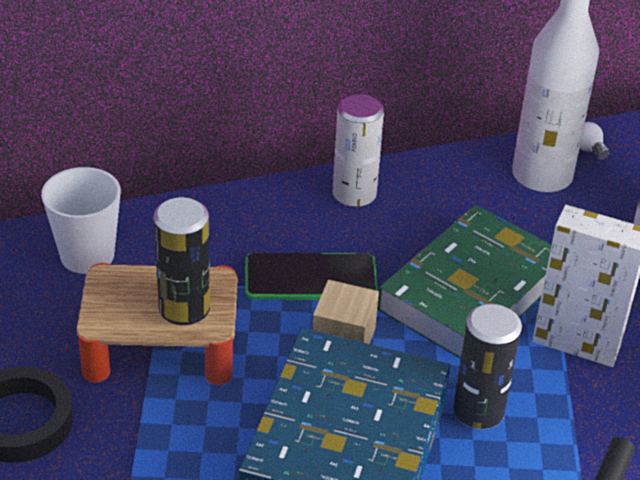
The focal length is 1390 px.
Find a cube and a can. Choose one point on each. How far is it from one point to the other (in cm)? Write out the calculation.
Cube: at (346, 312), depth ≈ 145.1 cm
Can: at (357, 150), depth ≈ 160.4 cm
Difference in the image plane ≈ 18.0 cm
Depth difference = 160.4 - 145.1 = 15.3 cm
Distance = √(difference in the image plane² + depth difference²) = √(18.0² + 15.3²) = 23.6 cm
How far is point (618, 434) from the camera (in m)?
1.42
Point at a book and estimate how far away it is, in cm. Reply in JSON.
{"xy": [466, 277], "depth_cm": 152.8}
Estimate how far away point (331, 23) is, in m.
1.77
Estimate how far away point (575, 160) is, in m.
1.69
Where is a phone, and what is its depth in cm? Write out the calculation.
Location: (305, 274)
Edges: (246, 276), (375, 276)
Apparent span = 375 - 246 = 129 px
Actual span ≈ 14.5 cm
Depth = focal length · actual span / apparent span = 1390 · 14.5 / 129 = 156.2 cm
